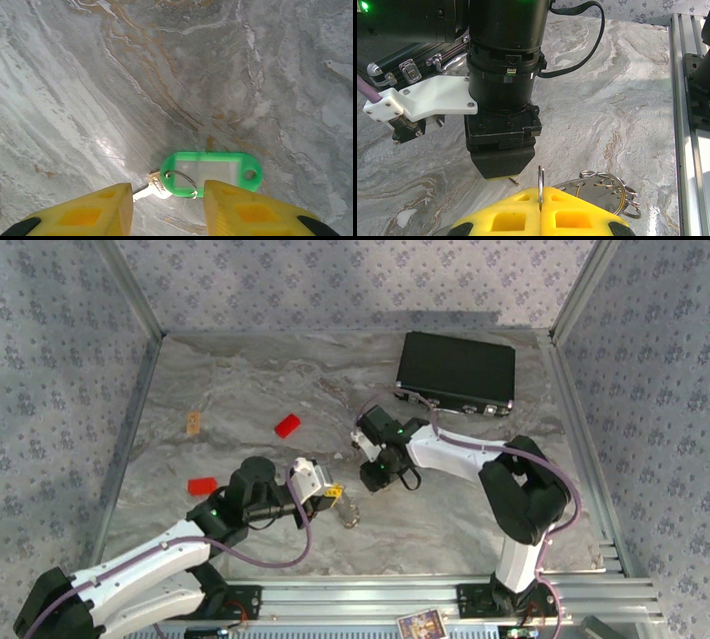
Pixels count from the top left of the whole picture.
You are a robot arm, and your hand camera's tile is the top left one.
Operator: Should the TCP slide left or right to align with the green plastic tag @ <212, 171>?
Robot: right
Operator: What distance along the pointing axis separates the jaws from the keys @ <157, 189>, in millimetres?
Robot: 19 mm
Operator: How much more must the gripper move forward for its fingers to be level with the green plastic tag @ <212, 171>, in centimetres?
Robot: 1.9 cm
